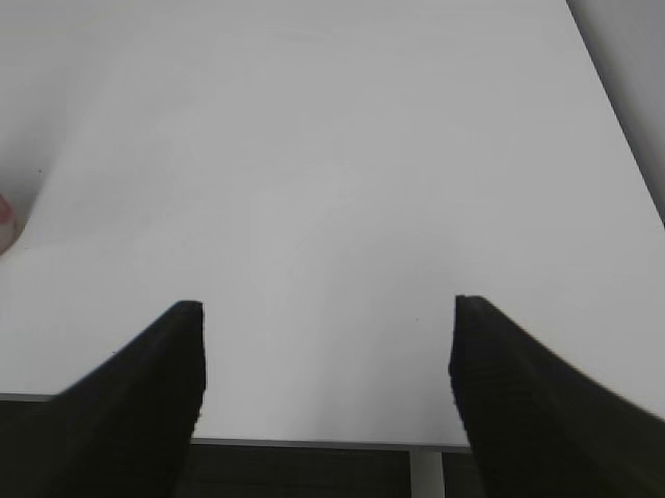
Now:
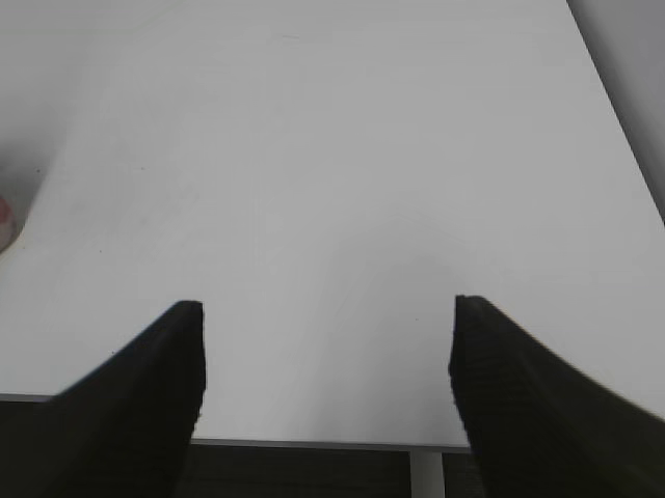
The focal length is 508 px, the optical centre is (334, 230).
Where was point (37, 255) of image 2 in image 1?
[38, 256]
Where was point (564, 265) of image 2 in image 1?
[564, 265]
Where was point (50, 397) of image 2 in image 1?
[51, 397]
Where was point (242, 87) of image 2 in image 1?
[242, 88]
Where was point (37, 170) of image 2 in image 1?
[38, 171]
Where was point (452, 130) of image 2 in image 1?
[452, 130]
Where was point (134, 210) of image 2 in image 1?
[135, 210]
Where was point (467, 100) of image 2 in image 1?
[467, 100]
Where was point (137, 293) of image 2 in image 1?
[138, 293]
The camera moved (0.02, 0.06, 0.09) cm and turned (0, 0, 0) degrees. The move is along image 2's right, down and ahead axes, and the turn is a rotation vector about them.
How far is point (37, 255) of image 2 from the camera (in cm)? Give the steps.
Same point in image 1: (38, 256)
Lens distortion: small
With the camera's turn undone = (38, 256) rotated by (0, 0, 0) degrees = (38, 256)
Shift in x = 38 - 37 = 1 px, too small to triangulate
Estimated depth ≈ 41.4 cm
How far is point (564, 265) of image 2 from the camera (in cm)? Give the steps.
Same point in image 1: (564, 265)
Lens distortion: small
With the camera's turn undone = (564, 265) rotated by (0, 0, 0) degrees = (564, 265)
Shift in x = 564 - 564 = 0 px, too small to triangulate
Estimated depth ≈ 40.6 cm
